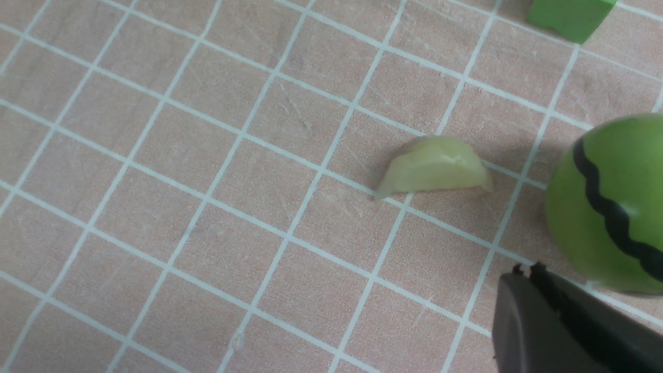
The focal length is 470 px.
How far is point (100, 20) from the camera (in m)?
0.276
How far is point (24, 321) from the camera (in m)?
0.237
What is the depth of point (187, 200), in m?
0.249
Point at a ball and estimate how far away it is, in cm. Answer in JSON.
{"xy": [604, 192], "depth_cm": 17.7}
